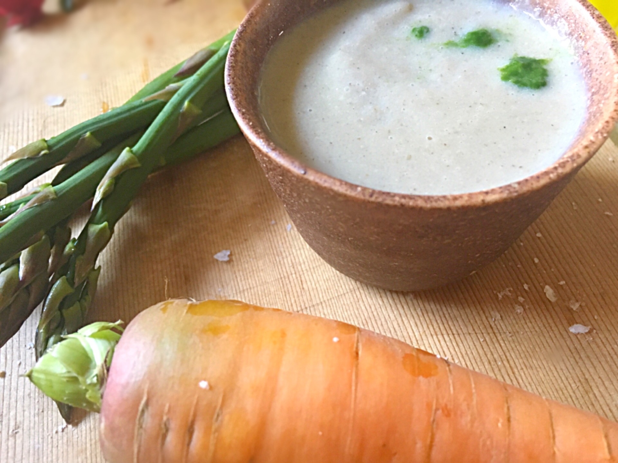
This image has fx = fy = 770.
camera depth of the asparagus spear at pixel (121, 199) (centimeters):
24.7
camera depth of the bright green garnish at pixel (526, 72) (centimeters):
21.8
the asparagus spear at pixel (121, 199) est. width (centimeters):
1.1
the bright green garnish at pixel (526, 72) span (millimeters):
14
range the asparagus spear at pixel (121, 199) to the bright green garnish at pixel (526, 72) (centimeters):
13.0
